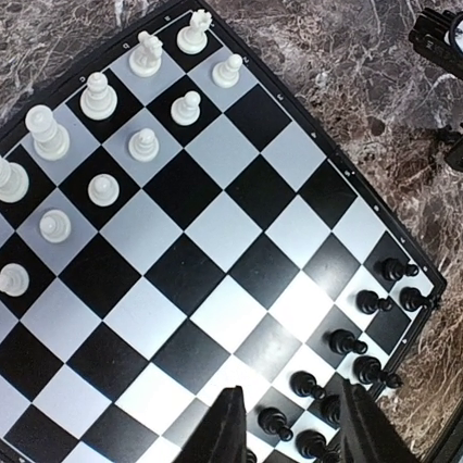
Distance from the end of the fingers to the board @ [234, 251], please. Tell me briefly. My estimate: 4.5 inches.
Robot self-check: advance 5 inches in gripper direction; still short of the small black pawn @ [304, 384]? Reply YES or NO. NO
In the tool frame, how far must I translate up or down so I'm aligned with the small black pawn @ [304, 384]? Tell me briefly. Move 3.6 inches down.
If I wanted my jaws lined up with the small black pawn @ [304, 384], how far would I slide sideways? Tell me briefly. Roughly 0.4 inches right for the small black pawn @ [304, 384].
